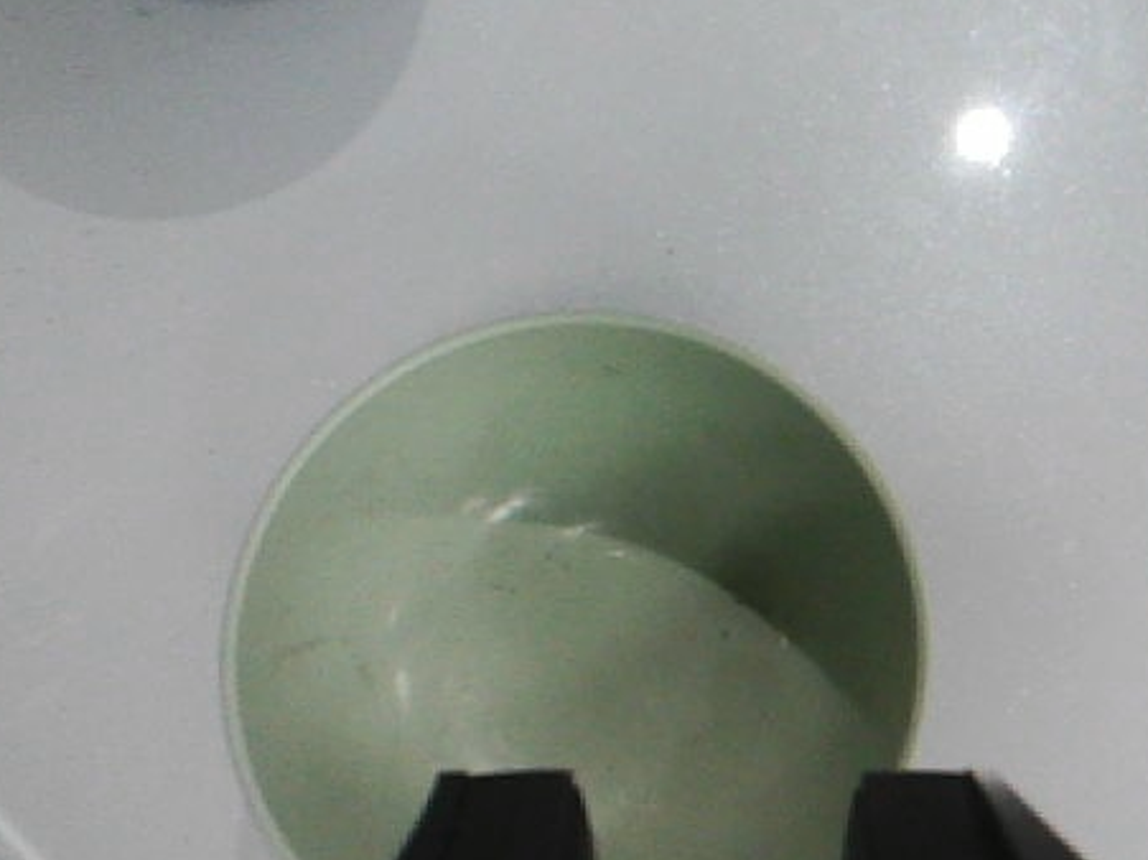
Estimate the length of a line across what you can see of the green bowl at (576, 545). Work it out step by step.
Physical size ~ 12.5 cm
Edges: (251, 542), (905, 737)
Size in pixels = sqrt((905 - 251)**2 + (737 - 542)**2) = 682 px
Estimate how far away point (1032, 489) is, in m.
0.300
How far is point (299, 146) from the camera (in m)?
0.323
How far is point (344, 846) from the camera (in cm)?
23.9
